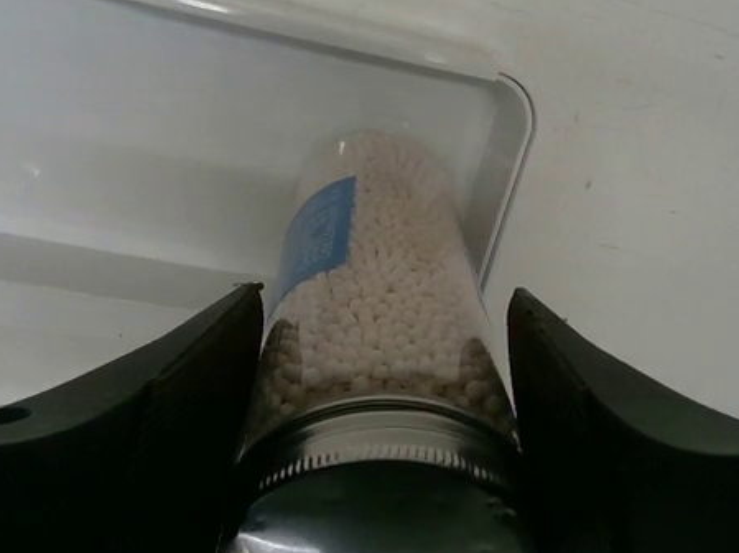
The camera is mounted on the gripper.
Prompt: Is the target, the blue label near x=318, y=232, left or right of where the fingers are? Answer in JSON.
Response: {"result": "left"}

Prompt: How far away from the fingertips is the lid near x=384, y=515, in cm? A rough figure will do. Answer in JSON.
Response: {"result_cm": 5}

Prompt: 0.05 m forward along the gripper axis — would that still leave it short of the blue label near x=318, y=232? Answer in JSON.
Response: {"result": false}

